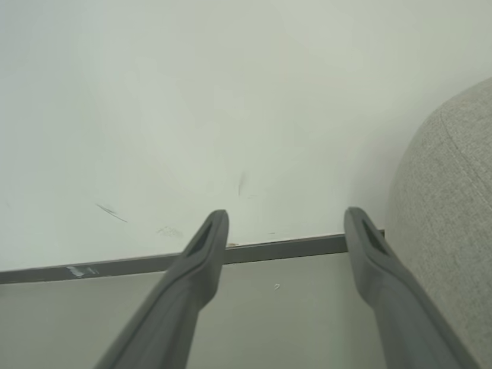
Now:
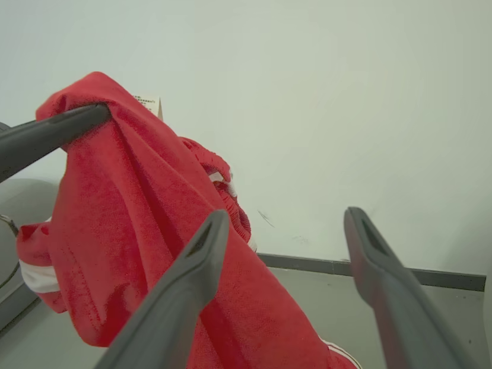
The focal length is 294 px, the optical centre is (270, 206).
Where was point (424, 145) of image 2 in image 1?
[277, 65]
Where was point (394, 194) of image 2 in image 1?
[261, 147]
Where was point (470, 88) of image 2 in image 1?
out of view
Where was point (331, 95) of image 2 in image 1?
[122, 2]
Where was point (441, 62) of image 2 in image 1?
out of view
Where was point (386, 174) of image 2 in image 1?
[241, 120]
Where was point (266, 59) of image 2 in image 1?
out of view
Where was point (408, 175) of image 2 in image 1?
[269, 116]
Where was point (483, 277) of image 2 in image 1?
[388, 230]
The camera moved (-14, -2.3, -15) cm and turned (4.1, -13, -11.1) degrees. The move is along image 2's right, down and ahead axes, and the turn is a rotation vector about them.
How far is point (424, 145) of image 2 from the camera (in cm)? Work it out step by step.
Same point in image 1: (277, 65)
Lens distortion: small
Without the rotation = (277, 65) rotated by (-4.1, 13, 11.1) degrees = (369, 95)
Disparity in x = 369 - 424 = -55 px
Pixels from centre = 369 - 270 = 99 px
Depth = (focal length × move right - pixels from centre × move ahead) / disparity = (294 × (-14) - 99 × (-15)) / (-55) = (-4116 - (-1485)) / (-55) = -2631 / (-55) = 47.8 cm
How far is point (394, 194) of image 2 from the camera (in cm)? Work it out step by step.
Same point in image 1: (261, 147)
Lens distortion: small
Without the rotation = (261, 147) rotated by (-4.1, 13, 11.1) degrees = (338, 173)
Disparity in x = 338 - 394 = -56 px
Pixels from centre = 338 - 270 = 68 px
Depth = (focal length × move right - pixels from centre × move ahead) / disparity = (294 × (-14) - 68 × (-15)) / (-56) = (-4116 - (-1020)) / (-56) = -3096 / (-56) = 55.3 cm
